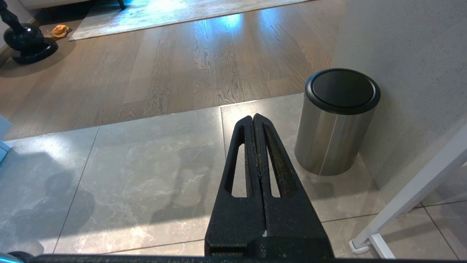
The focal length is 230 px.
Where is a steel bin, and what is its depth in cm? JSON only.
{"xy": [337, 124], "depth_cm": 63.0}
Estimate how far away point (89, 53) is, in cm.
153.6
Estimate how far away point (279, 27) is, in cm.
147.2
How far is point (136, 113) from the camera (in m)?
1.107
